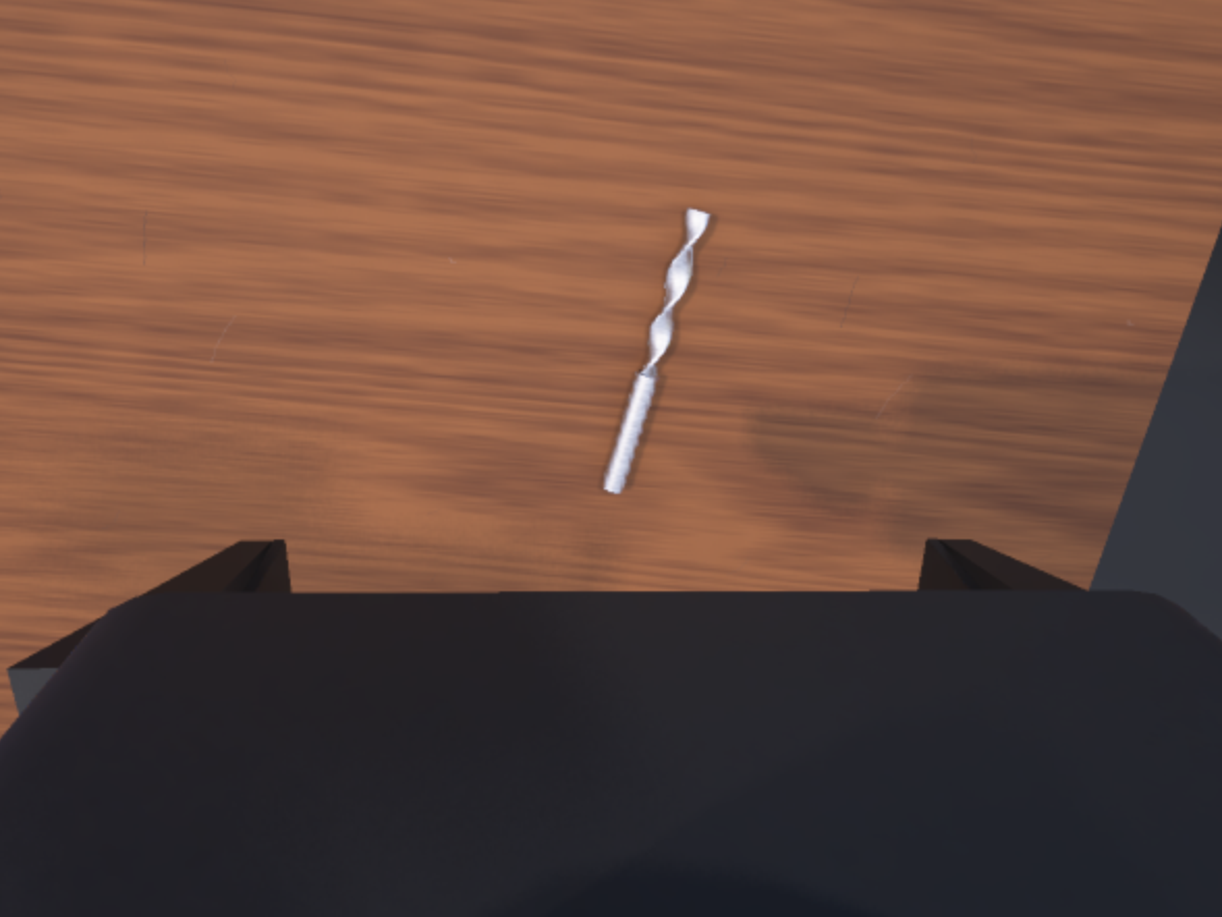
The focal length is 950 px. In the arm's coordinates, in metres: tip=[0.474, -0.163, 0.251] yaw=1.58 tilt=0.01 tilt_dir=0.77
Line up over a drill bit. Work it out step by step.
Drill bit: pixel (654, 353)
Going straight down, the gripper lands at: (569, 321)
Offset right in the picture ≈ 0.026 m
Offset up in the picture ≈ -0.008 m
Picture right, in the arm's axes = (cos(yaw), sin(yaw)) = (cos(1.58), sin(1.58)) = (-0.009, 1.000)
Picture up, in the arm's axes = (-sin(yaw), cos(yaw)) = (-1.000, -0.009)
Move = offset right × picture right + offset up × picture up = 0.026 × (-0.009, 1.000) + (-0.008) × (-1.000, -0.009) = (0.008, 0.026) m
Goal = tip + move = (0.474, -0.163) + (0.008, 0.026) = (0.482, -0.137) m
Distance to move = √(0.008² + 0.026²) = 0.027 m
Already lined up (within 0.02 m)? 0.027 ≥ 0.02, so no
